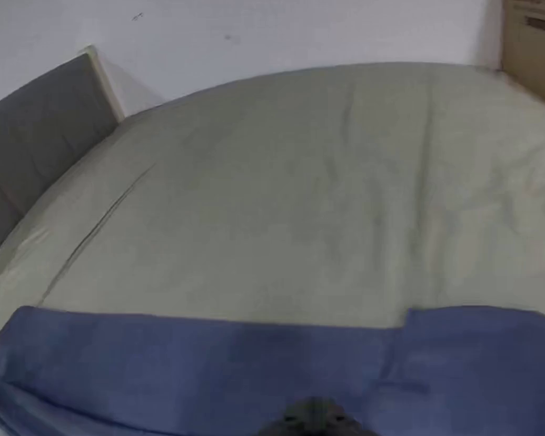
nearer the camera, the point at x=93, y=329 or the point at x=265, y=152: The point at x=93, y=329.
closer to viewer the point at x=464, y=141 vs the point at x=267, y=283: The point at x=267, y=283.
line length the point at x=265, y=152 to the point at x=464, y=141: 12.2 in.
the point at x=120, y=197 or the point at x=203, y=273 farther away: The point at x=120, y=197.
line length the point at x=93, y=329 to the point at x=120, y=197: 11.4 in.
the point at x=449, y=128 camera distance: 16.8 in.
